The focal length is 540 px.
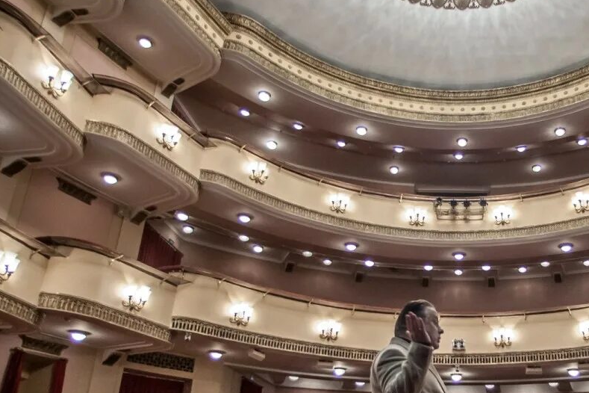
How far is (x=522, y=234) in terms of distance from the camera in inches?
496

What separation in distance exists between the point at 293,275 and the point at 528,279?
660 cm

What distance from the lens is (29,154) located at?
11077 millimetres

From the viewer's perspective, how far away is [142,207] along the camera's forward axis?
1304 centimetres

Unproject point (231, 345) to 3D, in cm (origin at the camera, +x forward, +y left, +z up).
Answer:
(1204, 125, -322)

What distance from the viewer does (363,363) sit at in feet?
39.9

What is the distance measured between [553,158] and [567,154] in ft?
1.36

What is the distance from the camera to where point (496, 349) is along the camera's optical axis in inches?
459

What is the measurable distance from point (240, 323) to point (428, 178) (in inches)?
288

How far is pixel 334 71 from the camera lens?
15037 millimetres

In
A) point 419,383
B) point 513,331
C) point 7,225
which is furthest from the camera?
point 513,331

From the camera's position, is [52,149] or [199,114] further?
[199,114]

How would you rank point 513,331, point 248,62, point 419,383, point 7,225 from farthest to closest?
point 248,62
point 513,331
point 7,225
point 419,383

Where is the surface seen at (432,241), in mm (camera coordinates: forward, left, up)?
(13363, -3505, -1107)

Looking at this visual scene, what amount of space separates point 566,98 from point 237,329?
9845 mm

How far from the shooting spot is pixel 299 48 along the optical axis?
15261mm

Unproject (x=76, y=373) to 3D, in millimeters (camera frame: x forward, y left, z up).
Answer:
(11533, 3961, -3472)

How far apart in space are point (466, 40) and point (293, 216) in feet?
20.6

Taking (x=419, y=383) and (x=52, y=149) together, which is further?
(x=52, y=149)

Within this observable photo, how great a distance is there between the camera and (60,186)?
39.7 feet

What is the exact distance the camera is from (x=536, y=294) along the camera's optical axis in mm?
13856

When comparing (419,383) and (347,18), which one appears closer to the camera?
(419,383)

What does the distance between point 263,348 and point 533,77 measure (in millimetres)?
10252
